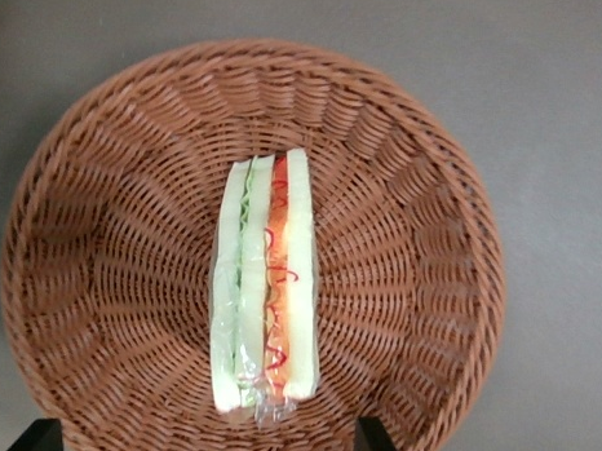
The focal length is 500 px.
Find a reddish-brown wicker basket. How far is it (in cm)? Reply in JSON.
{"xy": [107, 248], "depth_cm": 33.2}
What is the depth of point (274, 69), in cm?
27.3
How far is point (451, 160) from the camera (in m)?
0.272
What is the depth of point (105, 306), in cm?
34.0
